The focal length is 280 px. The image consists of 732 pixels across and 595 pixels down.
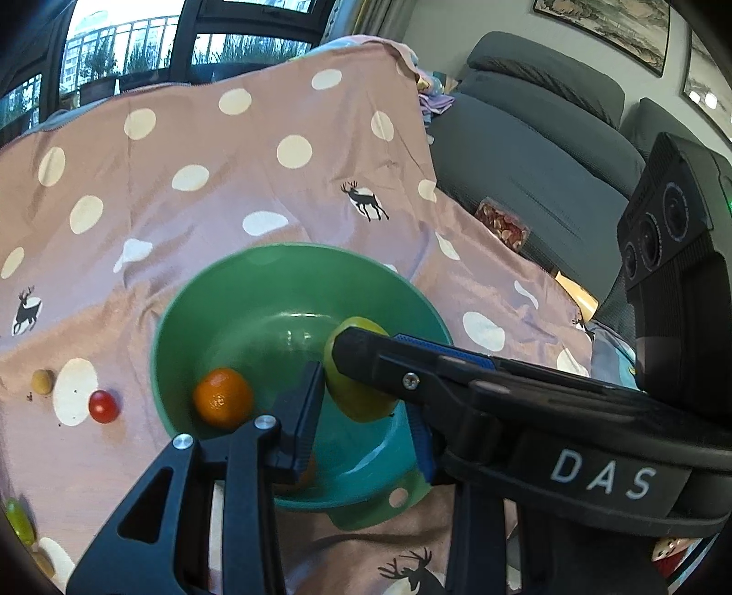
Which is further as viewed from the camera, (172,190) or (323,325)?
(172,190)

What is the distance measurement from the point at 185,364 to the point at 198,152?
1.356ft

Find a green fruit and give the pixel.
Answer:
(18,522)

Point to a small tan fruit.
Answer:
[42,381]

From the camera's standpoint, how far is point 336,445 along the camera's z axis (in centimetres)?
19.1

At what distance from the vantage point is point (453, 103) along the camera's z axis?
25.29 inches

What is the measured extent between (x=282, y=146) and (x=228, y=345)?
39.8 centimetres

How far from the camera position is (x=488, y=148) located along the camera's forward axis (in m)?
0.581

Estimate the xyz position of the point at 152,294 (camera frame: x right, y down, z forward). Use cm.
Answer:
(-20.2, -0.6, 20.8)

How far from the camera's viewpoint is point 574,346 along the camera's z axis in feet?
1.305

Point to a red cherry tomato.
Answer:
[104,406]

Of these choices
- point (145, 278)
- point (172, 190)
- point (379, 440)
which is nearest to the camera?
point (379, 440)

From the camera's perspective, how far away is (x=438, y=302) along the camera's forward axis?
363mm

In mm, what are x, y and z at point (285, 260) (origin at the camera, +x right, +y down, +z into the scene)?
(-71, -35, 236)

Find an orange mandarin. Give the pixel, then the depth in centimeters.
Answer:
(223, 397), 16.0 centimeters

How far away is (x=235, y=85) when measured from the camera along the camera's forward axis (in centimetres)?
39.7

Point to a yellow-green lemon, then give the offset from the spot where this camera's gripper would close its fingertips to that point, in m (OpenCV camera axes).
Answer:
[362,394], offset (-0.002, 0.002, -0.026)

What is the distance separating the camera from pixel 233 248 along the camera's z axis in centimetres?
32.1

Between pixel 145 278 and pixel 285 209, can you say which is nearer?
pixel 145 278

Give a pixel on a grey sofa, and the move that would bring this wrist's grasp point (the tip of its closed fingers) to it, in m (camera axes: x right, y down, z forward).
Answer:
(540, 151), offset (0.451, -0.420, 0.421)

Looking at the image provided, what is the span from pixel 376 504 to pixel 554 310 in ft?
1.722

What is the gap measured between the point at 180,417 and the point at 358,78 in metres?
0.628

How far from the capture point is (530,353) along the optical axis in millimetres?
341
